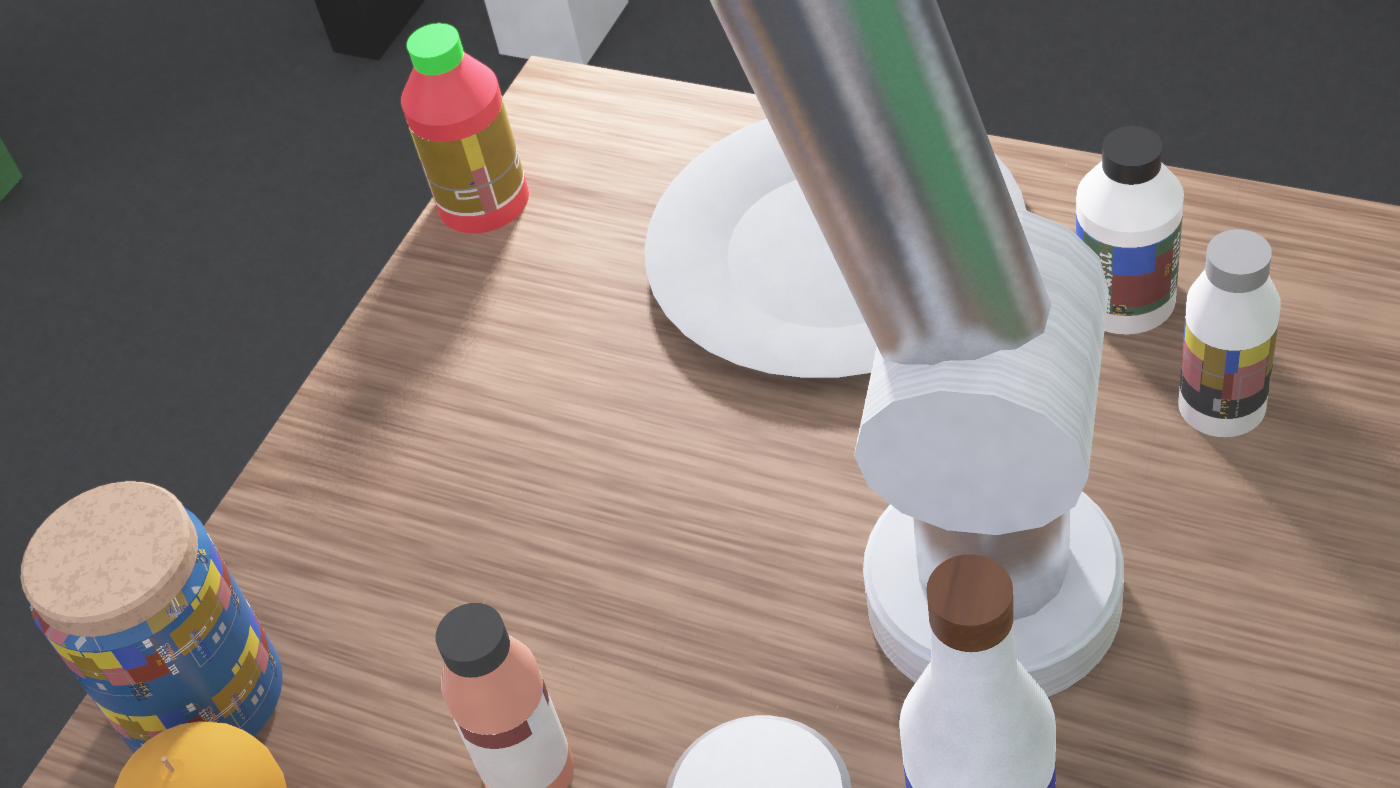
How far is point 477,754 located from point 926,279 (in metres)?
0.314

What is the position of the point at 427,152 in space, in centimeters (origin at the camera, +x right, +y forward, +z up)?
(-16.1, 109.6, 14.3)

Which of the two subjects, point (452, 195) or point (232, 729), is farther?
point (452, 195)

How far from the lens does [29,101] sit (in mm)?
2835

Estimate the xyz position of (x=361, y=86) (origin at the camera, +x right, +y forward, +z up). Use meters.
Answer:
(-0.501, 2.743, 0.455)

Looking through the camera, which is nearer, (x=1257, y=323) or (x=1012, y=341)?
(x=1012, y=341)

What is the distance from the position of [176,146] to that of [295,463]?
1804mm

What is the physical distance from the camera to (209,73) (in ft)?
9.238

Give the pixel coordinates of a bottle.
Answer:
[1229,337]

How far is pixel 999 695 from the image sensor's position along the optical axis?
2.217 ft

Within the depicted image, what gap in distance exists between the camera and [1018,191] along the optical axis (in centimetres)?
107.4

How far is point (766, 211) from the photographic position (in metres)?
1.111

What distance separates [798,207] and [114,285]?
5.476 feet

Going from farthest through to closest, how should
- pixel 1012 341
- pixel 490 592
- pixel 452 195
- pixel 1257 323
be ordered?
pixel 452 195 → pixel 490 592 → pixel 1257 323 → pixel 1012 341

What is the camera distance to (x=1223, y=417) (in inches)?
37.34

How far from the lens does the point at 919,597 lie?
88.2 centimetres

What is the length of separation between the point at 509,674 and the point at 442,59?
40.4 cm

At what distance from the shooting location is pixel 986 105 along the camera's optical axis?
8.279 ft
